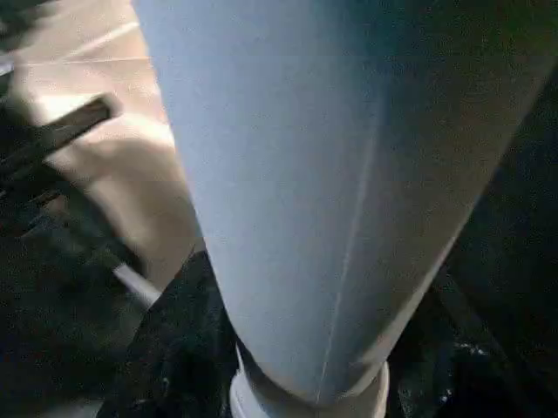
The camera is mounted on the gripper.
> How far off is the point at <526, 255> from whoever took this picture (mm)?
199mm
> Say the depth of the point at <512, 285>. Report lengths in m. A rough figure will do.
0.19m
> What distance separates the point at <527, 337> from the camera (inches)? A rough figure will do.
7in
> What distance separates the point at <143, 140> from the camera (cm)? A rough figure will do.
26cm
